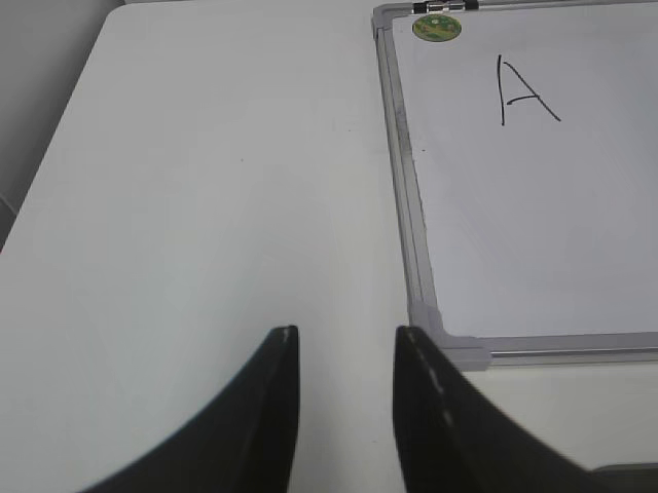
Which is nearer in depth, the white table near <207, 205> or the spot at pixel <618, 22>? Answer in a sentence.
It's the white table near <207, 205>.

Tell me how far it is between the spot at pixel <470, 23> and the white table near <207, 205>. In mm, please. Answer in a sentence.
It comes to 377 mm.

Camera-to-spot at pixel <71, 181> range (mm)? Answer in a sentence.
The spot at pixel <71, 181> sits about 475 mm away.

